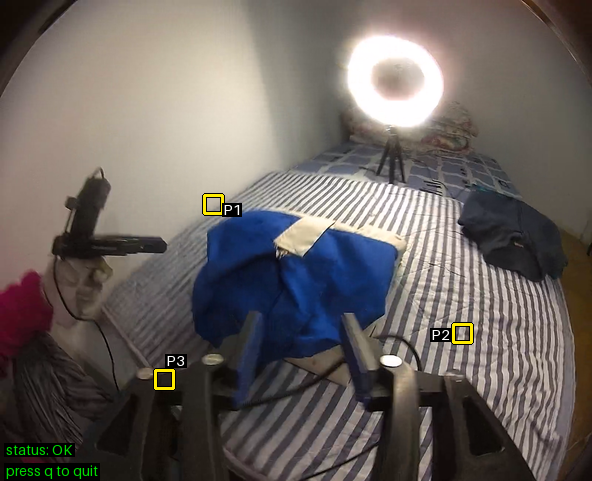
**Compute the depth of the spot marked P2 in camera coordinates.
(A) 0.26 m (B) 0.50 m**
(A) 0.26 m

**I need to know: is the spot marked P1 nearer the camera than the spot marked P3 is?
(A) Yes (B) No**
(B) No

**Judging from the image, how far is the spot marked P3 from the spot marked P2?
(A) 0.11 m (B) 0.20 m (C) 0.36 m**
(C) 0.36 m

